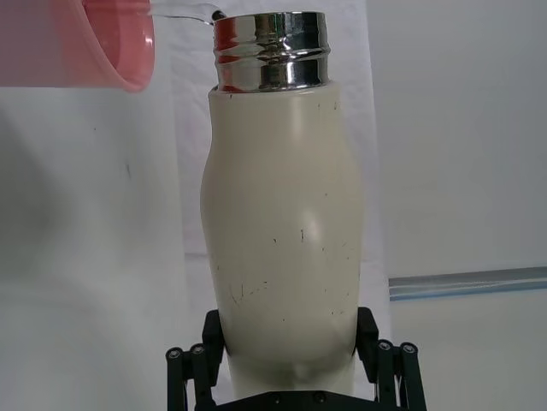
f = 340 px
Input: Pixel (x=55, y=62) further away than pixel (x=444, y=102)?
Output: No
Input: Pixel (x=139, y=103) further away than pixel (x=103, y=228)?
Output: Yes
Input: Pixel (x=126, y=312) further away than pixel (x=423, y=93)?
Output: No
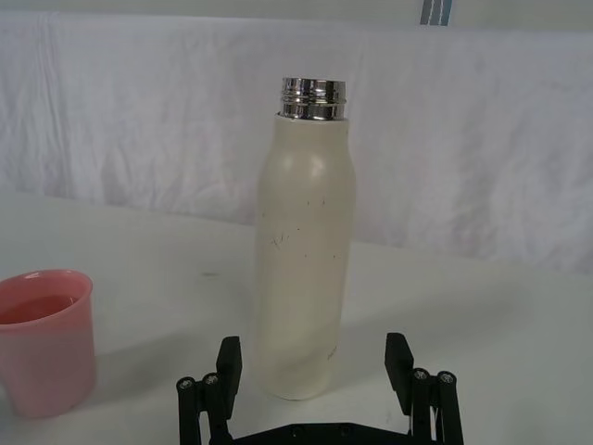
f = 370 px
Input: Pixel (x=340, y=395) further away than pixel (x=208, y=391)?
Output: Yes
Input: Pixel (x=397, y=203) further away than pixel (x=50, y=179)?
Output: No
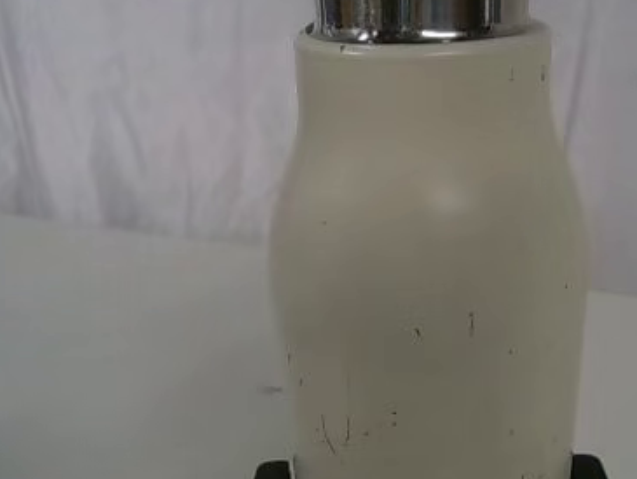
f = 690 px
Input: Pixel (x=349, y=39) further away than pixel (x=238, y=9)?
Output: No
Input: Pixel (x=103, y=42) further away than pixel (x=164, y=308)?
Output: Yes
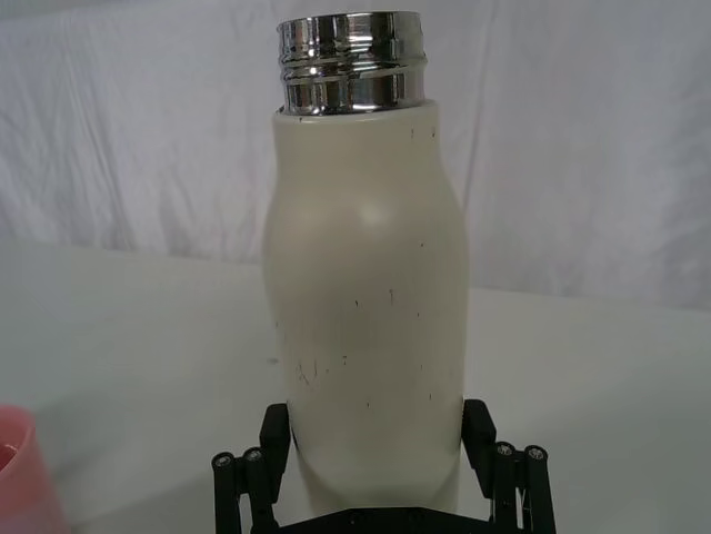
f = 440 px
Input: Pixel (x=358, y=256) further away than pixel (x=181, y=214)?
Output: No
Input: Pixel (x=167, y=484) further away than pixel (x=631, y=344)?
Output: No
